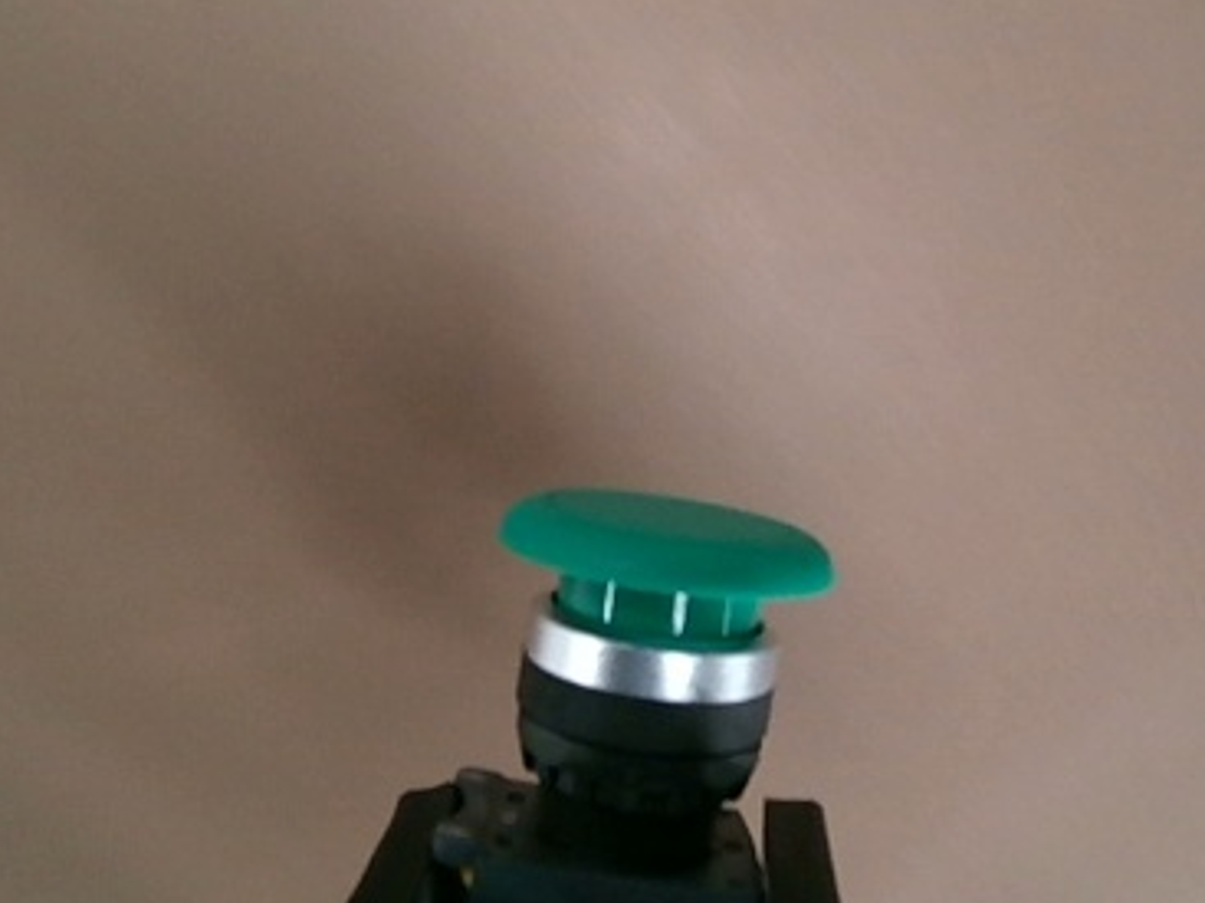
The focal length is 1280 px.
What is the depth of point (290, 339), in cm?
31.0
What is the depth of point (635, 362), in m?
0.319
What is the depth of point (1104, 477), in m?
0.337
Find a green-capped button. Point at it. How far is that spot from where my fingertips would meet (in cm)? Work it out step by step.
Where the fingertips would meet: at (620, 875), depth ~ 16.4 cm
Green-capped button: at (655, 569), depth ~ 14.0 cm
Forward = object depth - fingertip depth = 14.0 - 16.4 = -2.4 cm
Right of the fingertips ~ 0.5 cm
Down from the fingertips ~ -4.3 cm
Straight-line distance = sqrt(forward**2 + right**2 + down**2) = sqrt((-2.4)**2 + 0.5**2 + (-4.3)**2) = 4.9 cm
